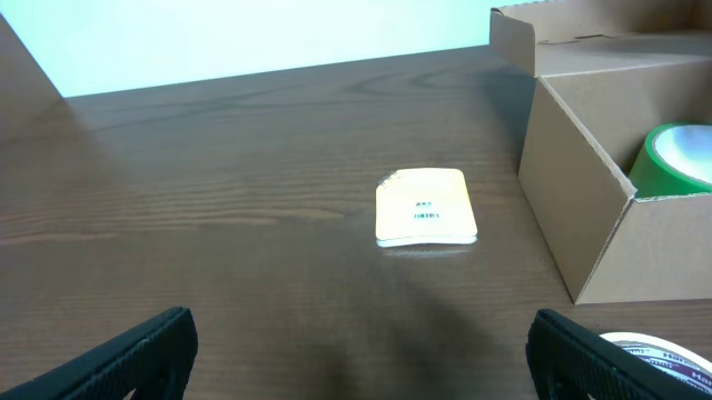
**Would moving the gripper 20cm in its pointing direction leave it still before the green roll?
[1] No
[2] Yes**
1

**How far is the box at pixel x=616, y=55 from where the fingertips are?
[1] 33.5cm
[2] 66.7cm
[3] 16.8cm
[4] 133.0cm**
1

**I need to line up with the green roll. How far sideways?
[1] left by 21.5cm
[2] right by 21.5cm**
2

